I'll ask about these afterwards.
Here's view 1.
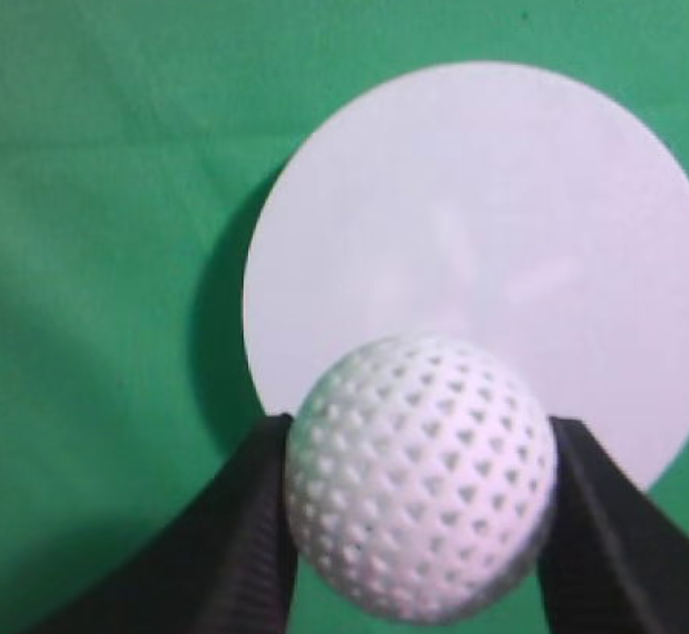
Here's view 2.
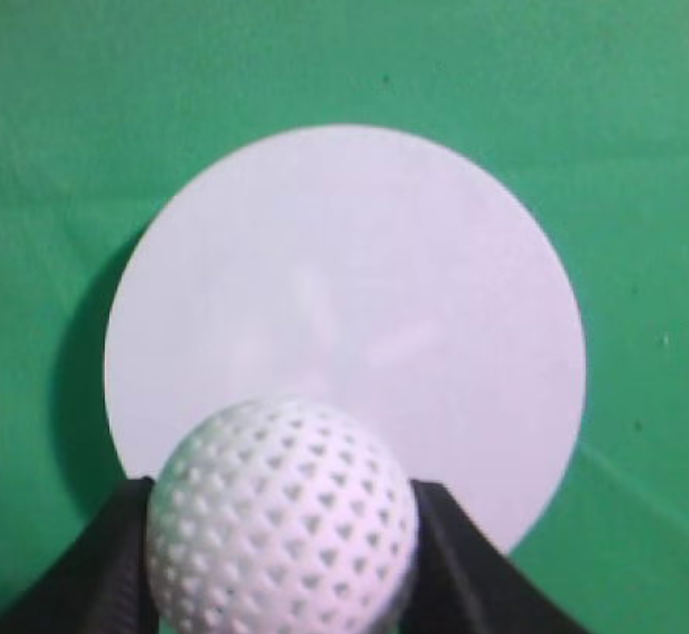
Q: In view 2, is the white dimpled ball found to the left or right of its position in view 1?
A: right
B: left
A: B
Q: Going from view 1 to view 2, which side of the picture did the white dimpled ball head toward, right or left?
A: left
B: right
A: A
